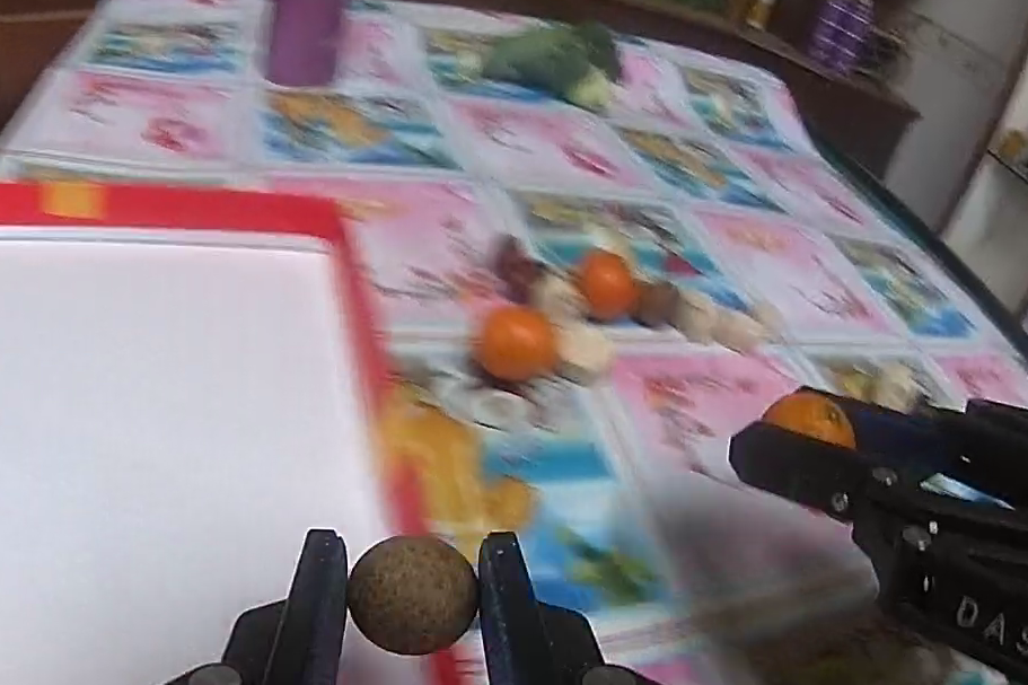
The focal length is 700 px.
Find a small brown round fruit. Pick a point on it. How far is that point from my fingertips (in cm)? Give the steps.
Where the fingertips would meet: pixel (411, 551), depth ~ 13.1 cm
Small brown round fruit: pixel (410, 591), depth ~ 11.2 cm
Ahead = object depth - fingertip depth = 11.2 - 13.1 = -1.9 cm
Right of the fingertips ~ 0.0 cm
Down from the fingertips ~ 0.2 cm
Straight-line distance = sqrt(ahead**2 + right**2 + down**2) = sqrt((-1.9)**2 + 0.0**2 + 0.2**2) = 1.9 cm
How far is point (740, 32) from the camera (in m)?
1.406
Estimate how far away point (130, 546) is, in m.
0.193
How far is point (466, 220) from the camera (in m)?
0.387
